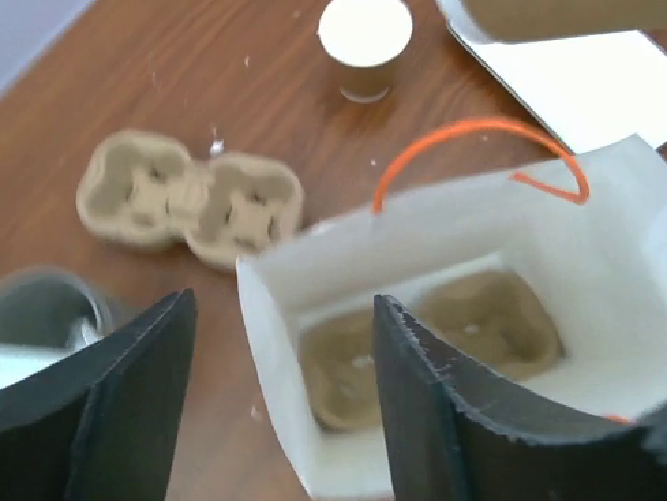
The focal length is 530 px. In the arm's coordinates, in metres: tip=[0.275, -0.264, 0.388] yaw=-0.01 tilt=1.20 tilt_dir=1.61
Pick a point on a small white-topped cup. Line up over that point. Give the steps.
Small white-topped cup: at (364, 27)
Where the gripper would land: (342, 376)
Error right in the picture ≈ 0.033 m
Error up in the picture ≈ 0.315 m
Picture right, in the arm's axes = (cos(yaw), sin(yaw)) = (cos(-0.01), sin(-0.01)) = (1.000, -0.010)
Picture up, in the arm's axes = (-sin(yaw), cos(yaw)) = (0.010, 1.000)
Move = error right · picture right + error up · picture up = 0.033 · (1.000, -0.010) + 0.315 · (0.010, 1.000) = (0.036, 0.315) m
Target = tip + move = (0.275, -0.264) + (0.036, 0.315) = (0.311, 0.051) m
Distance to move = √(0.036² + 0.315²) = 0.317 m
Lined up to begin with (within 0.02 m)? 0.317 ≥ 0.02, so no
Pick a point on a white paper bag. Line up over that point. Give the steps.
White paper bag: at (622, 264)
Where the gripper would land: (342, 376)
Error right in the picture ≈ 0.172 m
Error up in the picture ≈ 0.049 m
Picture right, in the arm's axes = (cos(yaw), sin(yaw)) = (cos(-0.01), sin(-0.01)) = (1.000, -0.010)
Picture up, in the arm's axes = (-sin(yaw), cos(yaw)) = (0.010, 1.000)
Move = error right · picture right + error up · picture up = 0.172 · (1.000, -0.010) + 0.049 · (0.010, 1.000) = (0.172, 0.047) m
Target = tip + move = (0.275, -0.264) + (0.172, 0.047) = (0.447, -0.217) m
Distance to move = √(0.172² + 0.047²) = 0.178 m
Lined up to begin with (within 0.02 m)? 0.178 ≥ 0.02, so no
